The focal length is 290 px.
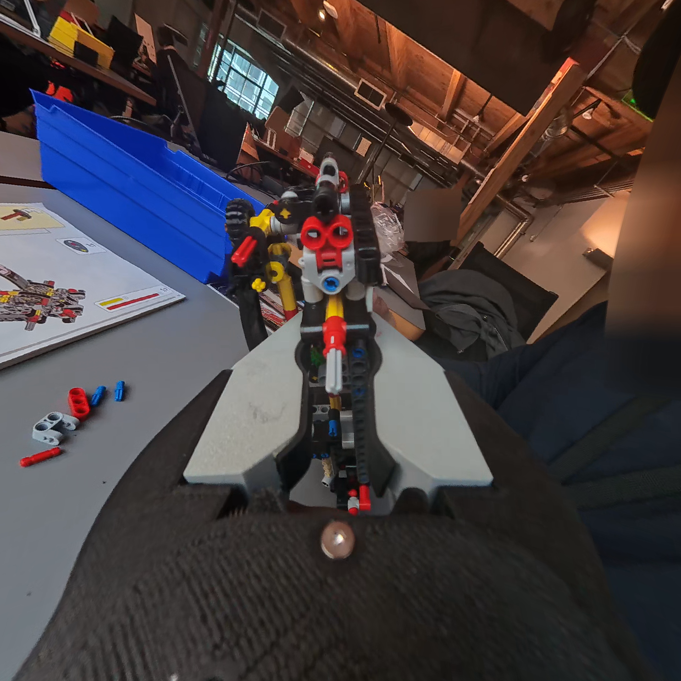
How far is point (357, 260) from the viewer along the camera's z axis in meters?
0.089

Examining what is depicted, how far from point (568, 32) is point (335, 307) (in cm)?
417.2

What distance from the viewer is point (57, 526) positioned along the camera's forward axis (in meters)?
0.142

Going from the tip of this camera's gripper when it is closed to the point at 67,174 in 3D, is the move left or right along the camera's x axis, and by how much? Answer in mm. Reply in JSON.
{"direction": "left", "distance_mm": 361}

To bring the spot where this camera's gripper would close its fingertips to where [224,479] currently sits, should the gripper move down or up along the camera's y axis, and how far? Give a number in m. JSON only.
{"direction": "down", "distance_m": 0.046}

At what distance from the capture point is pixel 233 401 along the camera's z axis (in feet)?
0.269

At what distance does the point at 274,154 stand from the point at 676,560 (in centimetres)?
376.3

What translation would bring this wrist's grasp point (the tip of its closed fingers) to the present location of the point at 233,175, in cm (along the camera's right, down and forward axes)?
(-29.7, -44.2, 64.1)

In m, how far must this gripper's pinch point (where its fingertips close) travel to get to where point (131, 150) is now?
0.570

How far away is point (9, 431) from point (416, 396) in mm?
226

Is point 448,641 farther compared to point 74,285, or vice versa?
point 74,285

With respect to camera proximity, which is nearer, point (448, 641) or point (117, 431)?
point (448, 641)

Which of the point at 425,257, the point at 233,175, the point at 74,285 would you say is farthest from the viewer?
the point at 425,257

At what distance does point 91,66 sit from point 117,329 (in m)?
2.085

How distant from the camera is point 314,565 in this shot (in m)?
0.047

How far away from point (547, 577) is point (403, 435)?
3.5 centimetres

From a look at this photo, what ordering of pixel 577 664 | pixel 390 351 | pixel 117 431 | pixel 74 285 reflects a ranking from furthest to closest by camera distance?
pixel 74 285, pixel 117 431, pixel 390 351, pixel 577 664

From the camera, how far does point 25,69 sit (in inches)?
50.07

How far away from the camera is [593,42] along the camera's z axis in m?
2.622

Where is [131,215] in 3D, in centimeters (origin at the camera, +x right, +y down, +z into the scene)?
(-27.8, -16.7, 38.0)

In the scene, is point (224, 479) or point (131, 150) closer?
point (224, 479)

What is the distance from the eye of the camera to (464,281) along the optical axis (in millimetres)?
1109

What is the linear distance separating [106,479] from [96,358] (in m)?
0.105

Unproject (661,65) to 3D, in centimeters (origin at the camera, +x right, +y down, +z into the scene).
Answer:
(18.5, -15.8, 16.4)

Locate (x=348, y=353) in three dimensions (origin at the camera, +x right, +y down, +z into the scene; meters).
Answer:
(0.003, 0.005, 0.110)

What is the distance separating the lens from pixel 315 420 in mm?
139

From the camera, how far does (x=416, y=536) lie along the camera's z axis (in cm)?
5.0
